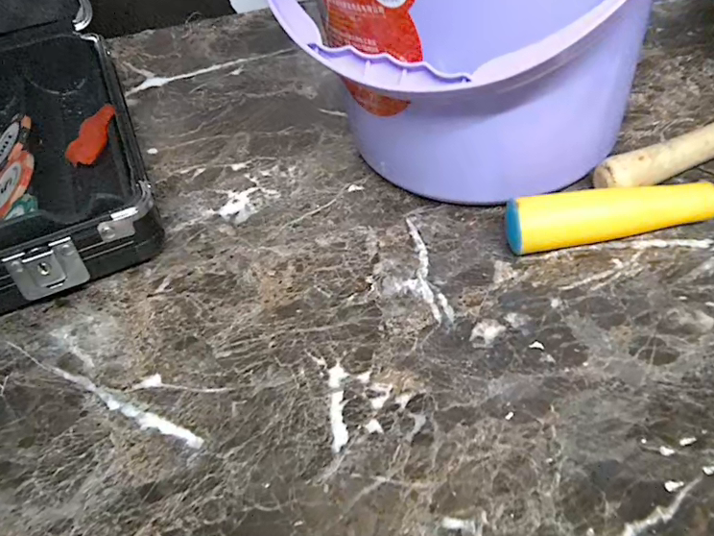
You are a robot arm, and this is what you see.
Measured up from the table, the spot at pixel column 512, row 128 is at 2.0 inches.
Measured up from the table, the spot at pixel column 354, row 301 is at 0.0 inches.
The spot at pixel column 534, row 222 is 0.8 inches above the table.
